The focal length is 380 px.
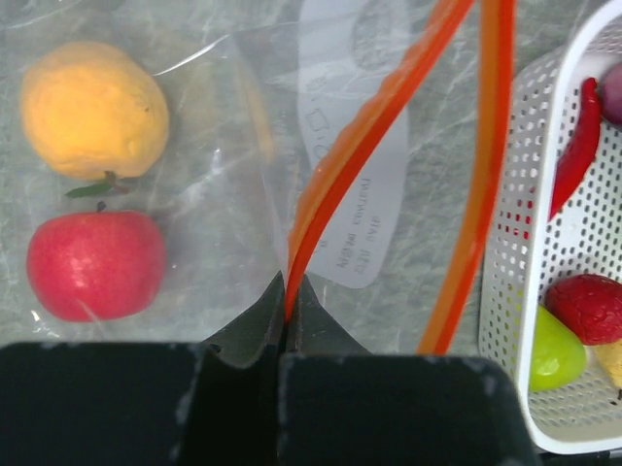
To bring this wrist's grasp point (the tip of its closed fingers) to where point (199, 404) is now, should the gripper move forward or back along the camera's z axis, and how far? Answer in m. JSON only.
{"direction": "back", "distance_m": 0.112}

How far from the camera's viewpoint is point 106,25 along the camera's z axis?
0.253 m

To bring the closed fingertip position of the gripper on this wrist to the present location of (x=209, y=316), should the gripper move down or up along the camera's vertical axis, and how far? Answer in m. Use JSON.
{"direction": "down", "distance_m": 0.049}

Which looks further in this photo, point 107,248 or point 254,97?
point 254,97

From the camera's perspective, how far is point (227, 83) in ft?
0.912

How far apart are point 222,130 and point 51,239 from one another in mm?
134

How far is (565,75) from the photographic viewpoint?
24.1 centimetres

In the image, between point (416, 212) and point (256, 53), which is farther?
point (416, 212)

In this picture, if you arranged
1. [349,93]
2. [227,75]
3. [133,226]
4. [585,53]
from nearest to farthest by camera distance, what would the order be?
[133,226], [227,75], [349,93], [585,53]

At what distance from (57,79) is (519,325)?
35.3cm

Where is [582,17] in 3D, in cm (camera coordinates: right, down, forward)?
(23.9, -19.1, 33.0)

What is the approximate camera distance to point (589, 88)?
331 mm

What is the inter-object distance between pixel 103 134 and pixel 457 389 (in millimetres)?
240

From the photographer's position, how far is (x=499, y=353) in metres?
0.329

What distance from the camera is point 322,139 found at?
0.303 metres

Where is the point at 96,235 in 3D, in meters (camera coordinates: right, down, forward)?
(-0.127, 0.000, 0.225)

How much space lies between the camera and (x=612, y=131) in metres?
0.357

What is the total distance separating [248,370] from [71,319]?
0.241 metres

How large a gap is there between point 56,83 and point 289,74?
0.497 ft

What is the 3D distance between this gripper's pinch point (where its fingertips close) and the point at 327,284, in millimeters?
183

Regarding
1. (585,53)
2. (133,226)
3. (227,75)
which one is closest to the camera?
(133,226)

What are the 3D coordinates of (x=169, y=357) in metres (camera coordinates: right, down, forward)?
(-0.012, 0.011, 0.033)

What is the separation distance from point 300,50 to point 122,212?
17.4 cm

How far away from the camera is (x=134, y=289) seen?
0.768ft

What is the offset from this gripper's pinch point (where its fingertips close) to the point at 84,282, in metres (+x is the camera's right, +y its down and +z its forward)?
(-0.127, 0.010, 0.073)

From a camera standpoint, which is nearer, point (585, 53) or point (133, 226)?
point (133, 226)

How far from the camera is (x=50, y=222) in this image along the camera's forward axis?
0.764ft
